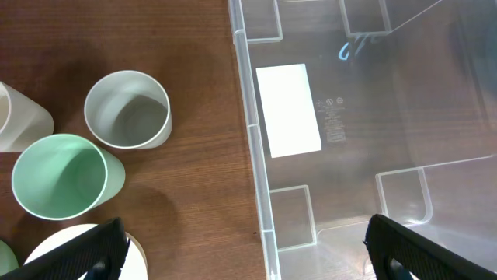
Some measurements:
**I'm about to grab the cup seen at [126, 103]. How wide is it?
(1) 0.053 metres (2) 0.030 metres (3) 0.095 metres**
3

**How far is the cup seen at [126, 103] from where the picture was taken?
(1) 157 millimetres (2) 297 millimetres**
2

